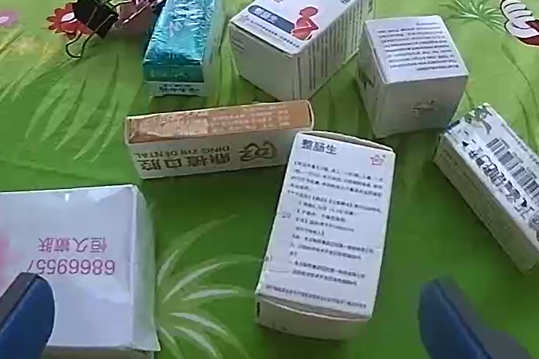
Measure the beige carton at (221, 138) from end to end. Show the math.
Physical size ≈ 7.3 cm
Edges: (128, 148), (301, 131)
Size in the image = √((301 − 128)² + (148 − 131)²) = 174 px
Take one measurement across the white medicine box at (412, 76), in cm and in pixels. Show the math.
Physical size ≈ 5.4 cm
Edges: (402, 17), (421, 129)
Size in the image = √((421 − 402)² + (129 − 17)²) = 114 px
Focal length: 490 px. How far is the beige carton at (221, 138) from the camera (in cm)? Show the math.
Distance from the camera = focal length × physical size ÷ size in the image = 490 × 7.3 ÷ 174 = 20.6 cm
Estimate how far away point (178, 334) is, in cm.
18.7
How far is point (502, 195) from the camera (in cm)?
18.1
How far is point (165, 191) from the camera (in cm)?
22.2
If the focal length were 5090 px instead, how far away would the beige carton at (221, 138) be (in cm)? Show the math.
Distance from the camera = focal length × physical size ÷ size in the image = 5090 × 7.3 ÷ 174 = 213.5 cm
